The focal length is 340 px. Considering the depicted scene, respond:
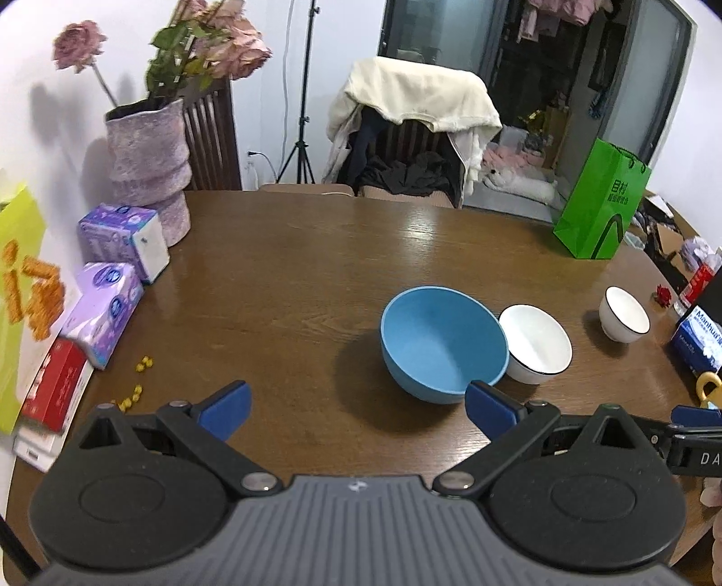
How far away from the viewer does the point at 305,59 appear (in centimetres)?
126.3

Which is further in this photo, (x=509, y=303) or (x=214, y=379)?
(x=509, y=303)

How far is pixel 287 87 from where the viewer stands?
4.464 feet

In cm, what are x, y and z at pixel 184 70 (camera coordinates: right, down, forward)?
(-22.4, -29.5, 31.1)

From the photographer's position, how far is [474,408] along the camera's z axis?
127 millimetres

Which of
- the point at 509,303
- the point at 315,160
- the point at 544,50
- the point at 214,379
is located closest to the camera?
the point at 214,379

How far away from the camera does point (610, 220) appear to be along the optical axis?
1.979ft

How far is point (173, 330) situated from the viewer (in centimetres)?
39.5

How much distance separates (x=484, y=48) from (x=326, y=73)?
3.142 feet

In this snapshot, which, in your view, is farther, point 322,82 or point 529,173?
point 529,173

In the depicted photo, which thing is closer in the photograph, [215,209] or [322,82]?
[215,209]

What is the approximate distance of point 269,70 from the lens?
1.267m

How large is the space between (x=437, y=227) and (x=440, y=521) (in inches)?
25.32

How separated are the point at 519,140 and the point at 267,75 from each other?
310.4 centimetres

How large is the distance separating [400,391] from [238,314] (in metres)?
0.232

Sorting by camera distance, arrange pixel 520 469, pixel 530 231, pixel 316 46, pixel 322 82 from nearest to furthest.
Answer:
pixel 520 469 → pixel 530 231 → pixel 316 46 → pixel 322 82

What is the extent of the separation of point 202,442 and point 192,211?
629 millimetres

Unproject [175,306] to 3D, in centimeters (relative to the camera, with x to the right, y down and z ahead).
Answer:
(-25.8, 0.6, 42.3)

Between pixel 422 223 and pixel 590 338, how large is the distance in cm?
38.9

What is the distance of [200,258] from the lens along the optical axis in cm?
49.8

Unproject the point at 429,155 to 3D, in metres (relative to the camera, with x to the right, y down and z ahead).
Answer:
(0.291, -0.615, 1.300)

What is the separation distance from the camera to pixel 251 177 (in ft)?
4.962

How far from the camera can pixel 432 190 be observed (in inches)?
51.25
